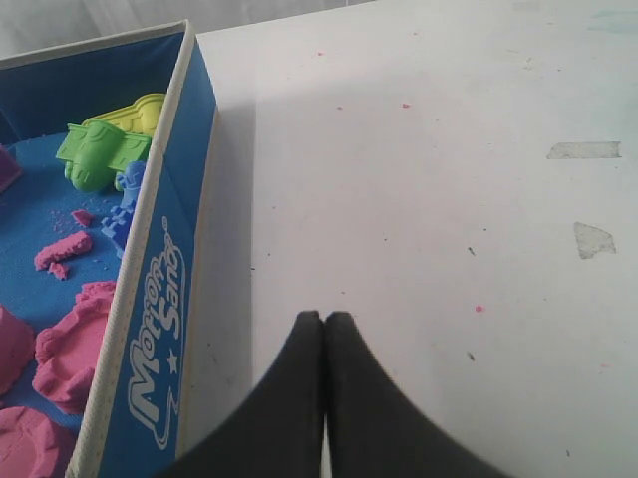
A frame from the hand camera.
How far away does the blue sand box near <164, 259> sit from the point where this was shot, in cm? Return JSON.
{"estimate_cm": 29.5}
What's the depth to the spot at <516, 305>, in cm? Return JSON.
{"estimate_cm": 28.4}
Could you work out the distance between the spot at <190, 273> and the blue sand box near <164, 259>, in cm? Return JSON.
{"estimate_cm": 4.3}
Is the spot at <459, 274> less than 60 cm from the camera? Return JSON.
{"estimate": true}
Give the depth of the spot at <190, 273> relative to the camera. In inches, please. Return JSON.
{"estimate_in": 13.2}
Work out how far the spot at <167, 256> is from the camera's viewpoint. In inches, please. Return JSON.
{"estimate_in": 11.9}
